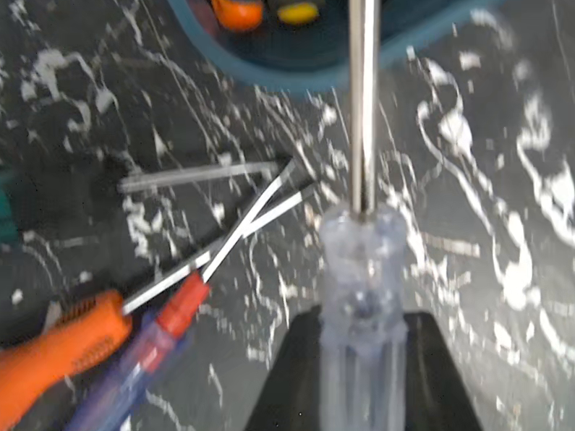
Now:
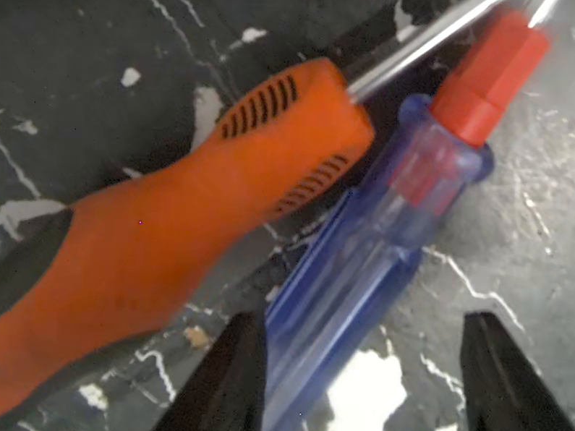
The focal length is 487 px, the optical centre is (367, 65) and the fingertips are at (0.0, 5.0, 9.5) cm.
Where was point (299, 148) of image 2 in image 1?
[91, 336]
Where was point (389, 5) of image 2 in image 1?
[152, 265]
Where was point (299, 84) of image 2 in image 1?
[99, 303]
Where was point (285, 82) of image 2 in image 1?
[93, 301]
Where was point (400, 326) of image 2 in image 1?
out of view
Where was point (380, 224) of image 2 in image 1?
[124, 377]
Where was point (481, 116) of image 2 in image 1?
[177, 322]
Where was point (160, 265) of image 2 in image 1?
[5, 399]
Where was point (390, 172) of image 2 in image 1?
[133, 353]
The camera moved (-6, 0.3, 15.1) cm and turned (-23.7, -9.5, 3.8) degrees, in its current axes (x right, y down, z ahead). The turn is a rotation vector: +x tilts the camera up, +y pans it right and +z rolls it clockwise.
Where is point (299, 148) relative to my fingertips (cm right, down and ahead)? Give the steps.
Same point in image 1: (91, 336)
Lens distortion: small, but non-square pixels can throw off triangulation
Depth ≈ 8.5 cm
Right of the camera = (x − centre x) × depth ÷ focal length = (299 − 367) × 8.5 ÷ 487 = -1.2 cm
Down from the camera = (y − centre y) × depth ÷ focal length = (148 − 65) × 8.5 ÷ 487 = 1.4 cm
From the fingertips = (right, down, depth) − fingertips = (-1.2, 1.4, 8.5) − (0.0, 5.0, 9.5) = (-1.2, -3.6, -1.0) cm
Between the fingers? no
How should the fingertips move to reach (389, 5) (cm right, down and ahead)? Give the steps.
Same point in image 1: (152, 265)
Lens distortion: small
Corrected for the turn = (152, 265) rotated by (23.7, 9.5, -3.8) degrees = (261, 58)
Shift in x = 261 − 389 = -128 px
Pixels from centre = 261 − 367 = -106 px
Depth = (focal length × move right − pixels from centre × move ahead) ÷ shift = (487 × (-6) − (-106) × 15.1) ÷ (-128) = (-2922 − (-1600.6)) ÷ (-128) = -1321.4 ÷ (-128) = 10.3 cm
Right of the camera = (x − centre x) × depth ÷ focal length = (389 − 367) × 10.3 ÷ 487 = 0.5 cm
Down from the camera = (y − centre y) × depth ÷ focal length = (5 − 65) × 10.3 ÷ 487 = -1.3 cm
From the fingertips = (right, down, depth) − fingertips = (0.5, -1.3, 10.3) − (0.0, 5.0, 9.5) = (0.5, -6.3, 0.8) cm
Between the fingers? no
